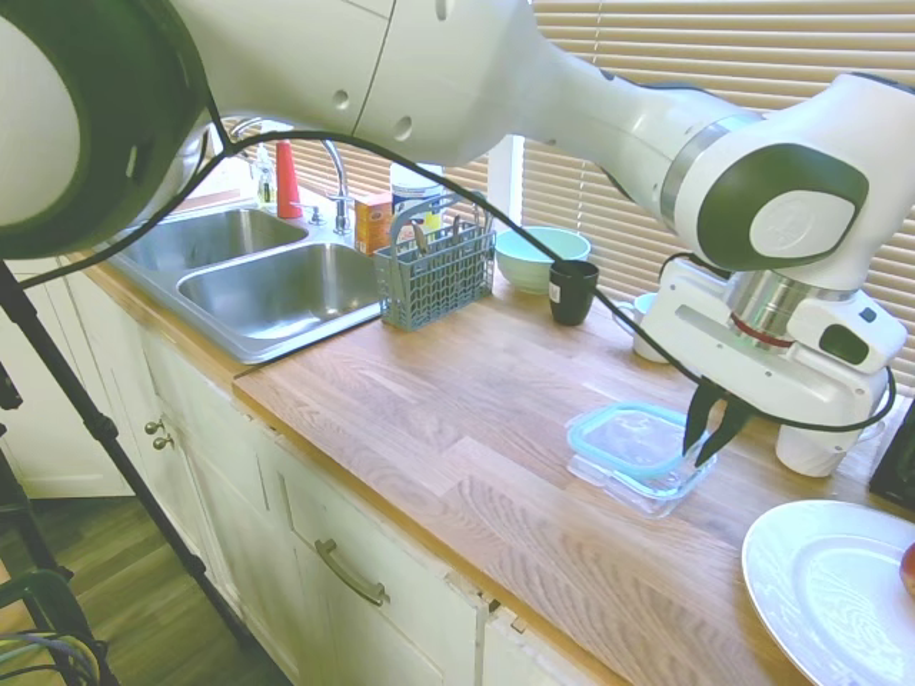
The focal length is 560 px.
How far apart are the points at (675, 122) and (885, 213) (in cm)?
14.7
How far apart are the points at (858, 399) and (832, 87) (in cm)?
21.9
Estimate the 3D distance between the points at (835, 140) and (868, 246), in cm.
9.0
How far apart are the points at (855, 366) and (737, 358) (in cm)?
8.9
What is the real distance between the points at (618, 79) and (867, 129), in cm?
15.8
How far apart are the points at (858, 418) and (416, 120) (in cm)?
38.6
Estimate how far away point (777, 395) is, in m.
0.457
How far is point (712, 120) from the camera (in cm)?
36.1
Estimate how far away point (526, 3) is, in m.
0.262
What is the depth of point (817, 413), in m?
0.437
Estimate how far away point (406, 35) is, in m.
0.233
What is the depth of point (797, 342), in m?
0.435
